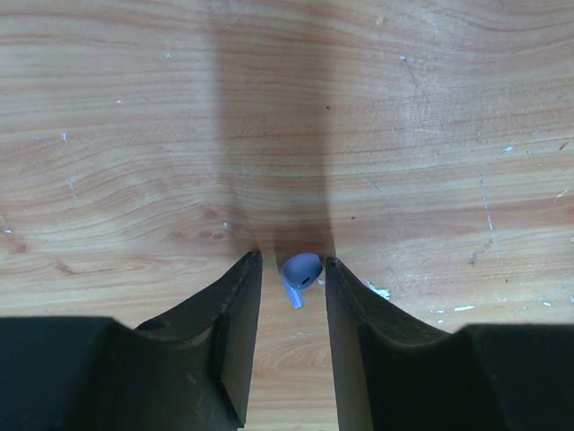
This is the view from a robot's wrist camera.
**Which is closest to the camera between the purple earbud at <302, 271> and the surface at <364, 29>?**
The surface at <364, 29>

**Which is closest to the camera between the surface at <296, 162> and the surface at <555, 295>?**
The surface at <296, 162>

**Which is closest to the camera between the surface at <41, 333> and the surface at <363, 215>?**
The surface at <41, 333>

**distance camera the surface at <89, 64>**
~4.1 in

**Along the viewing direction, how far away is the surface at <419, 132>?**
~4.5 in

